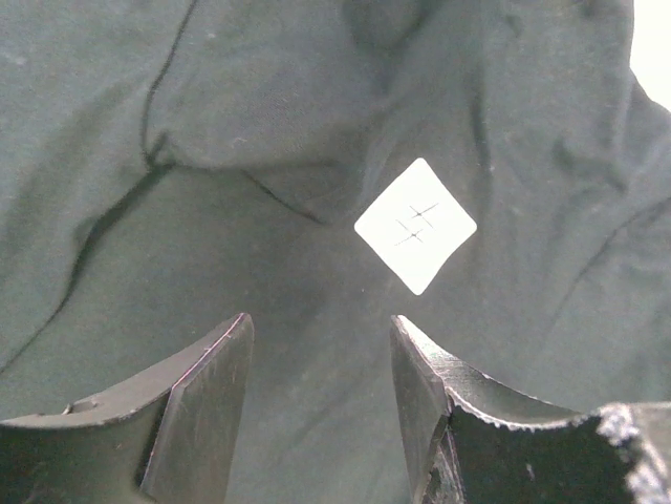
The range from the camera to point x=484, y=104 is 8.2 in.
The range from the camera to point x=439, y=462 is 3.1 in.
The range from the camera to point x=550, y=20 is 8.4 in.
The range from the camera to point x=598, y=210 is 9.1 in.
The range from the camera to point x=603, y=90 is 9.0 in.
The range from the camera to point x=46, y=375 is 6.3 in.
